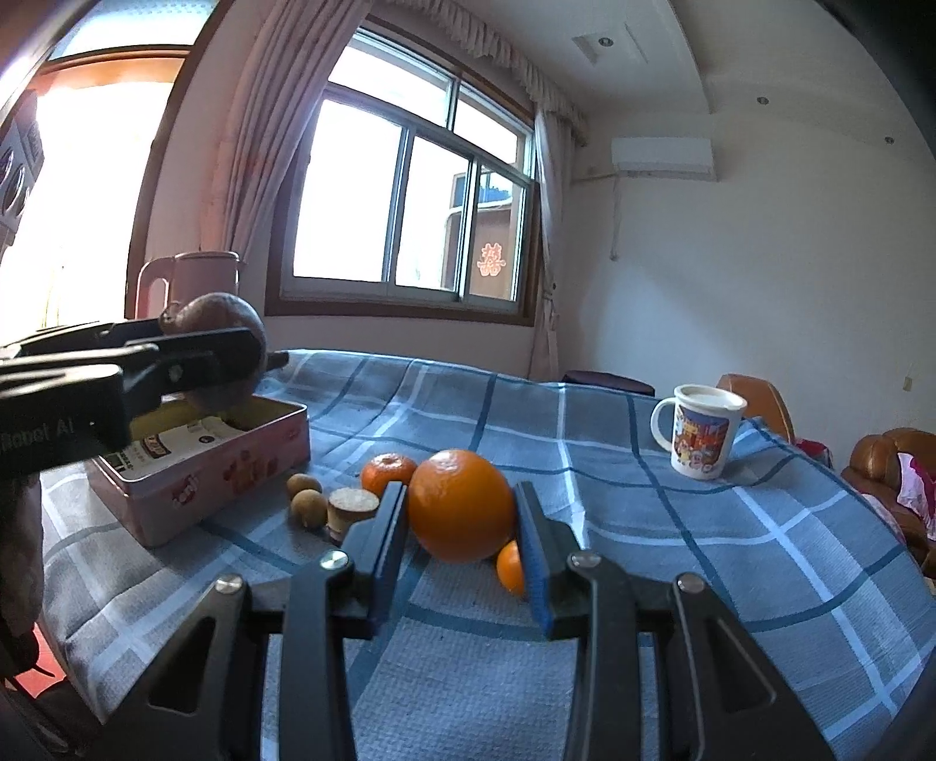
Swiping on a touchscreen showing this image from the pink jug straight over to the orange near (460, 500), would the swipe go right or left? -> right
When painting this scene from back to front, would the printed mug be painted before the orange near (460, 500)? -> yes
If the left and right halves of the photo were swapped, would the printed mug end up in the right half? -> no
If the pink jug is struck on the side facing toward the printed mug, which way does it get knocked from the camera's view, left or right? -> left
